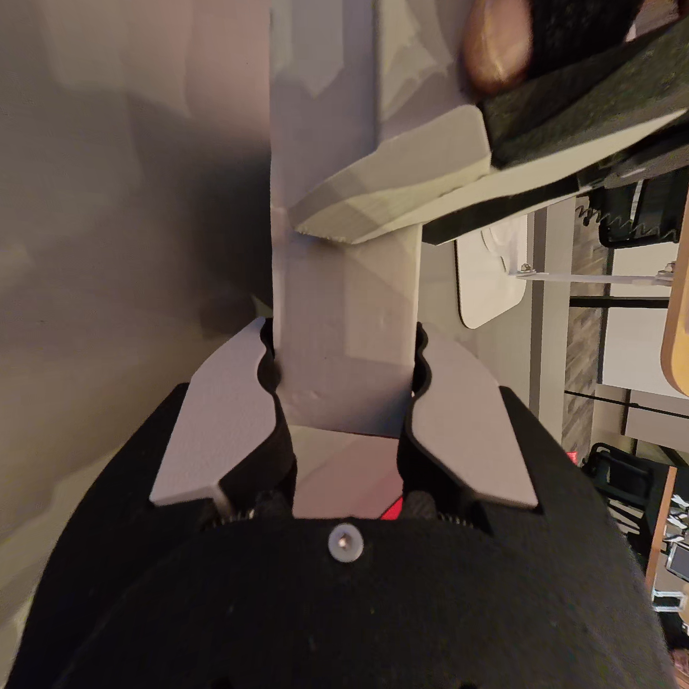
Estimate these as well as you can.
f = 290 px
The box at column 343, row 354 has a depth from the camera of 10.2cm.
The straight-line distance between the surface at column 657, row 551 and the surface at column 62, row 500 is 264.4cm.
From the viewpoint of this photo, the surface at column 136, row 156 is 12.6cm away.
